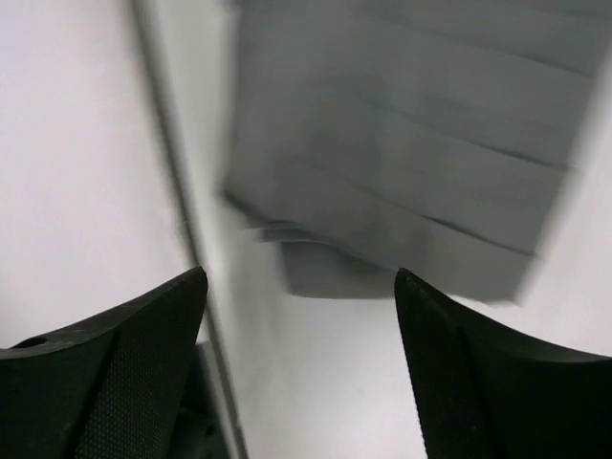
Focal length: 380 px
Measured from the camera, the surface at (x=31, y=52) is 224 mm away.
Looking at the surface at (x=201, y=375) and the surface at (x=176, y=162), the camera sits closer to the surface at (x=176, y=162).
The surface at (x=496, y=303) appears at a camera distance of 266 mm.
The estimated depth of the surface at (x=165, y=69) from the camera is 226 mm.
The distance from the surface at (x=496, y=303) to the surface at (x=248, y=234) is 184 mm.
